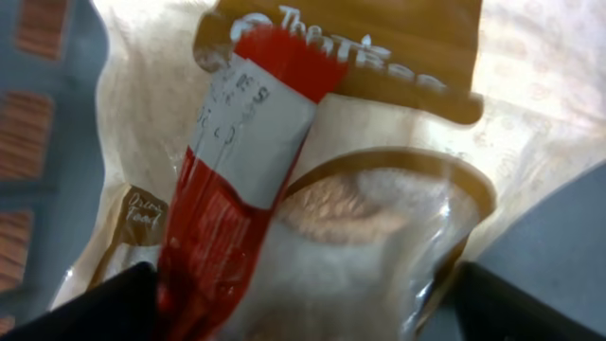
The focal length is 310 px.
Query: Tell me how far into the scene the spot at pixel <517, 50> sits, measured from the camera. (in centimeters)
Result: Maybe 9.0 centimeters.
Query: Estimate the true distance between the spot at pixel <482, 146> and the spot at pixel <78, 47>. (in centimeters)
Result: Roughly 12.7 centimeters in a straight line.
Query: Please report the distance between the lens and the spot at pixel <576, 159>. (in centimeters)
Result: The depth is 9.2 centimeters.
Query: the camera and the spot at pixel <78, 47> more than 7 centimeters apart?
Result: yes
